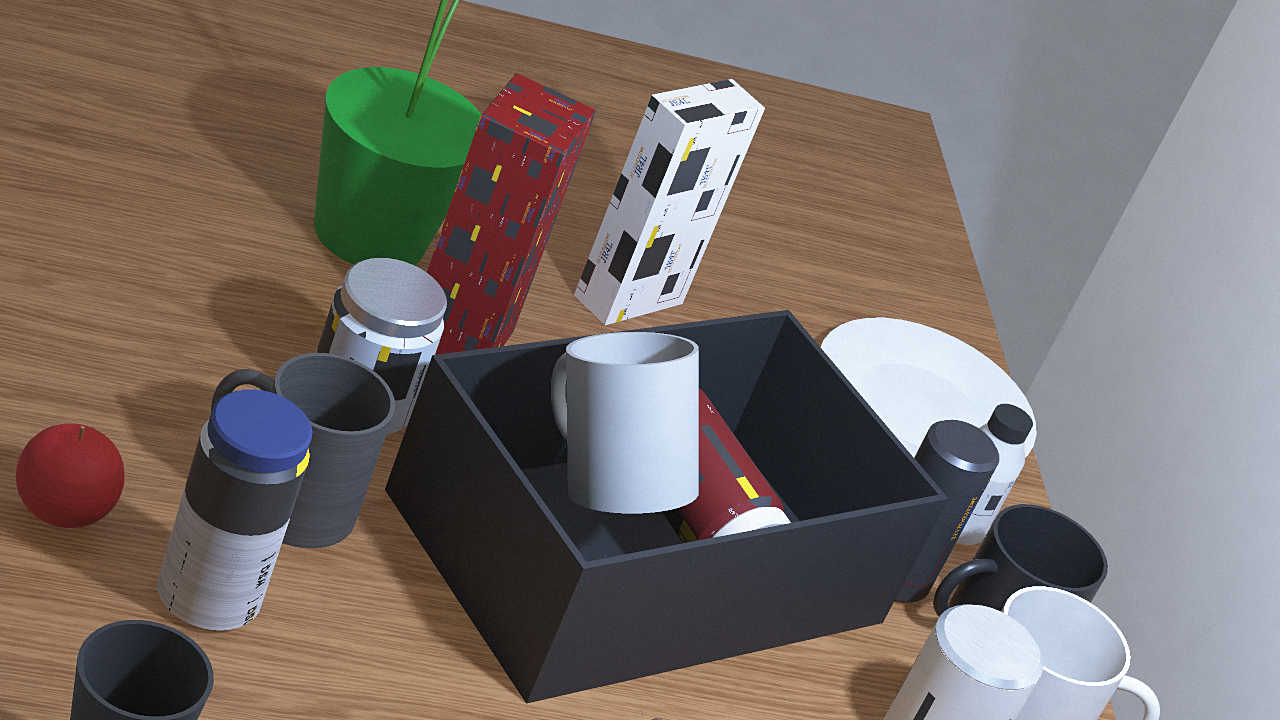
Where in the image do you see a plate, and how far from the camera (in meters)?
(920,377), 2.044 meters

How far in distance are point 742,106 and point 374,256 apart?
11.62 inches

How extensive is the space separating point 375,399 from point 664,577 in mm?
226

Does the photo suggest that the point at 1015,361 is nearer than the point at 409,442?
No

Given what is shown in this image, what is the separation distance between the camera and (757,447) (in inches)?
74.15

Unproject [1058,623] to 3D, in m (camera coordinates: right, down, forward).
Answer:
(0.286, 0.180, 1.758)

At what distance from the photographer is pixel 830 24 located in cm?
380.3

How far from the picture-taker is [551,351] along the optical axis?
5.657 ft

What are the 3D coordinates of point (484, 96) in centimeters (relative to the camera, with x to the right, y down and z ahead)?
(-13.1, -22.2, 216.7)

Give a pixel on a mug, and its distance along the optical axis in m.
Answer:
(331, 452), 1.620 m

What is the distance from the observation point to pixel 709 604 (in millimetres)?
1660

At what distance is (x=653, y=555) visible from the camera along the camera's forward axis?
158.6 centimetres

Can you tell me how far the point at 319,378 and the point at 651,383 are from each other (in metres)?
0.22

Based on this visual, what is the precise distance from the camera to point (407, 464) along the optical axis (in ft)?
5.61

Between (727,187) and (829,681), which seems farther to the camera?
(727,187)

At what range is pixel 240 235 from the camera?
6.257ft

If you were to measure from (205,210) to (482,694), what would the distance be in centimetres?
49.3

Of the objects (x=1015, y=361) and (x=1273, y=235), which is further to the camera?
(x=1015, y=361)

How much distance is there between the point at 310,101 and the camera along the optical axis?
6.812ft
